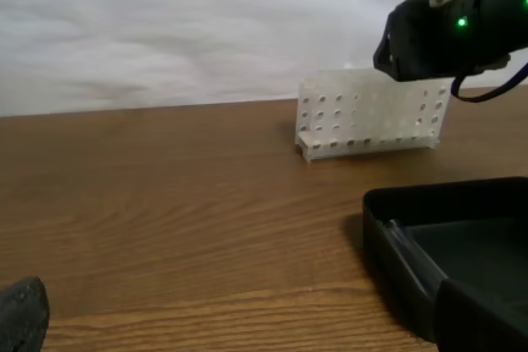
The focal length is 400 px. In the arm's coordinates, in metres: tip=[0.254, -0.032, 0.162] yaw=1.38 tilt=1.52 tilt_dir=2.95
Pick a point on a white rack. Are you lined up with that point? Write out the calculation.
White rack: at (366, 114)
Spot straight below the gripper: below the picture
Offset right in the picture ≈ 0.125 m
Offset up in the picture ≈ 0.371 m
Picture right, in the arm's axes = (cos(yaw), sin(yaw)) = (cos(1.38), sin(1.38)) = (0.190, 0.982)
Picture up, in the arm's axes = (-sin(yaw), cos(yaw)) = (-0.982, 0.190)
Move = offset right × picture right + offset up × picture up = 0.125 × (0.190, 0.982) + 0.371 × (-0.982, 0.190) = (-0.341, 0.193) m
Goal = tip + move = (0.254, -0.032) + (-0.341, 0.193) = (-0.087, 0.161) m
Length of the move = √((-0.341)² + 0.193²) = 0.392 m
Lined up (within 0.02 m)? 0.392 ≥ 0.02, so no
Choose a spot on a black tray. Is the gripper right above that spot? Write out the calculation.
Black tray: at (494, 234)
Spot straight below the gripper: below the picture
Offset right in the picture ≈ 0.225 m
Offset up in the picture ≈ 0.235 m
Picture right, in the arm's axes = (cos(yaw), sin(yaw)) = (cos(1.38), sin(1.38)) = (0.190, 0.982)
Picture up, in the arm's axes = (-sin(yaw), cos(yaw)) = (-0.982, 0.190)
Move = offset right × picture right + offset up × picture up = 0.225 × (0.190, 0.982) + 0.235 × (-0.982, 0.190) = (-0.188, 0.266) m
Goal = tip + move = (0.254, -0.032) + (-0.188, 0.266) = (0.066, 0.234) m
Length of the move = √((-0.188)² + 0.266²) = 0.326 m
Lined up (within 0.02 m)? 0.326 ≥ 0.02, so no
